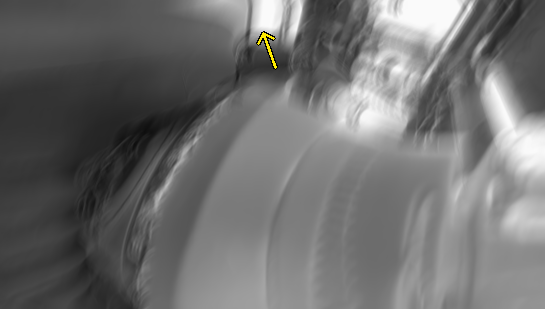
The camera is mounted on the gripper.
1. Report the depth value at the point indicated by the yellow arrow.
92 centimeters
